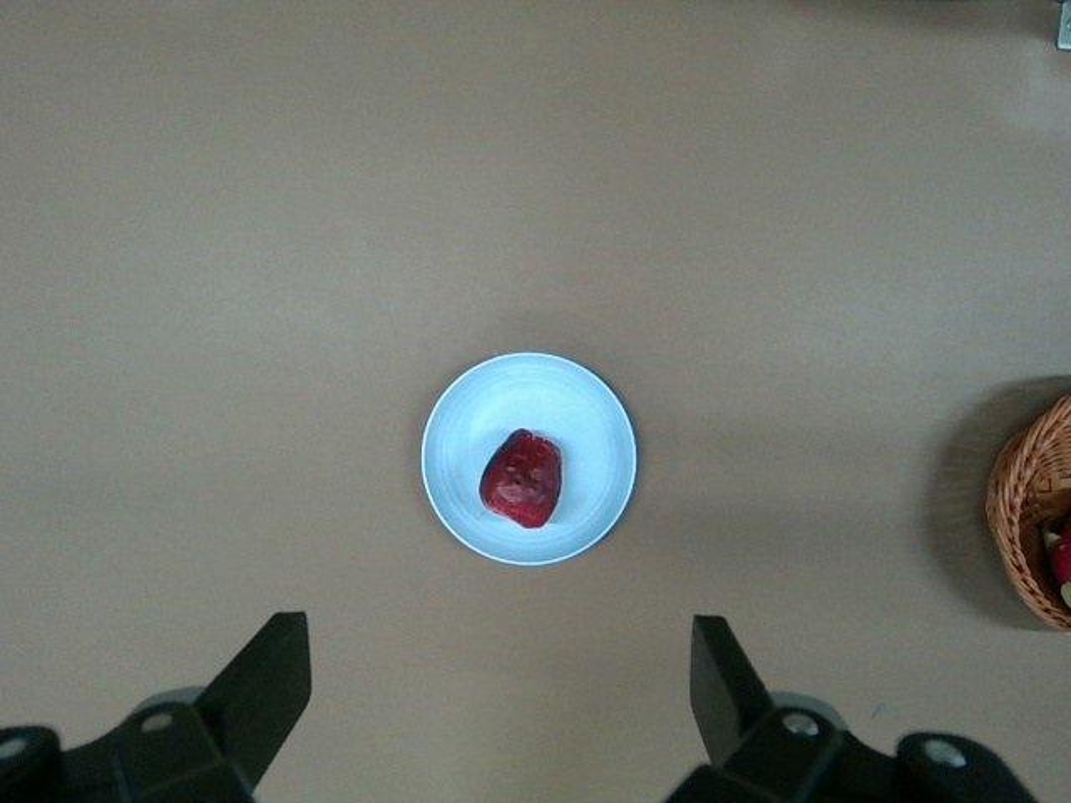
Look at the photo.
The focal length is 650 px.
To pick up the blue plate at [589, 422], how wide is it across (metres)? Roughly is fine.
around 0.20 m
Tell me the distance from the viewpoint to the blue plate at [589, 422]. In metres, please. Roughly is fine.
around 0.61 m
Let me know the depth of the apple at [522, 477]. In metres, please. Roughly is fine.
around 0.54 m
